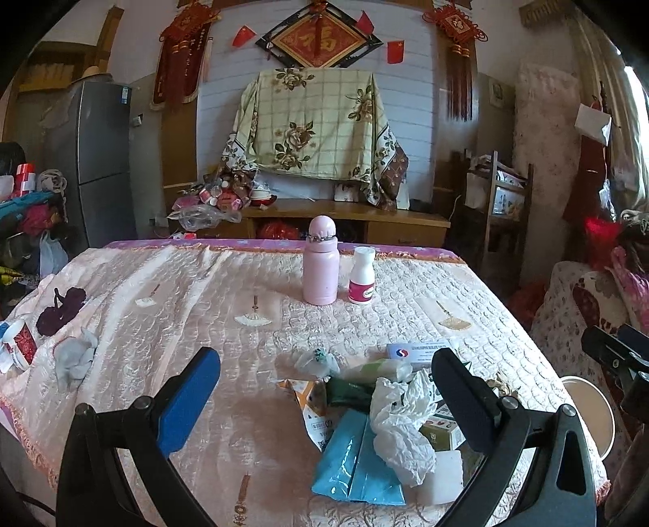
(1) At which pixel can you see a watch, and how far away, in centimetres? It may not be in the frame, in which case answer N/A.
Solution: N/A
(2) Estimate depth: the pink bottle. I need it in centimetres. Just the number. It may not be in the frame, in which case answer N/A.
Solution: 44.2
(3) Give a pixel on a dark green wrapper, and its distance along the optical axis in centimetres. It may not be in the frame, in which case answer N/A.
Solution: [349, 393], 24.3 cm
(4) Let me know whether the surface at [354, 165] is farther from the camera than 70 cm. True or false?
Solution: True
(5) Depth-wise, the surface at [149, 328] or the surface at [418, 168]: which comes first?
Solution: surface at [149, 328]
